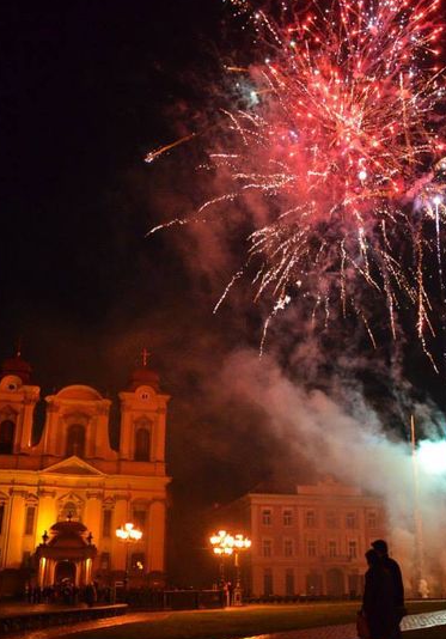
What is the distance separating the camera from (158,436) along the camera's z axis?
55066 millimetres

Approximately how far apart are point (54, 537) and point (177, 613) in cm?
1900

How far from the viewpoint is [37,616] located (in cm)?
2048

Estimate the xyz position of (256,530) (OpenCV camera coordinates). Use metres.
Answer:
(2.48, 15.70, 53.68)

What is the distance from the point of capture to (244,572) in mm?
53415

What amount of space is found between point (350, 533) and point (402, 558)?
4.48 m

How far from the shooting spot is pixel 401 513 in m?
54.5

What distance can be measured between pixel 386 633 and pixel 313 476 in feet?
163

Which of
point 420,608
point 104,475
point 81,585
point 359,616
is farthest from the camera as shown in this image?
point 104,475

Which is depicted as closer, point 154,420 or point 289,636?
point 289,636

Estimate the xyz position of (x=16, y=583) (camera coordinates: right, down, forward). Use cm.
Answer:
(-1336, 1706, 4675)

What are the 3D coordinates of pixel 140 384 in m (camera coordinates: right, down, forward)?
(-6.34, 5.04, 55.83)

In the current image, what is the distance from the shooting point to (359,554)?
54445 mm

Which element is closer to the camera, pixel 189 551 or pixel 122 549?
pixel 122 549

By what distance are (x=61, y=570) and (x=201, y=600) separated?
14.2 meters

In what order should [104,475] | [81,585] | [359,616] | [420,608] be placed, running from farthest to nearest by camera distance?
[104,475] → [81,585] → [420,608] → [359,616]

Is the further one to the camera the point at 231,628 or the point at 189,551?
the point at 189,551

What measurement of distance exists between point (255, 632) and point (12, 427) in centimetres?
4007

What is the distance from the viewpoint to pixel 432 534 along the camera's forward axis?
52703 mm

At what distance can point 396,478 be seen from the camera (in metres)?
54.7

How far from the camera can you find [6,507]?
5033 cm

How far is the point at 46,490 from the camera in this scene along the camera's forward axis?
167ft

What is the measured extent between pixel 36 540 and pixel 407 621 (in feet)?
116
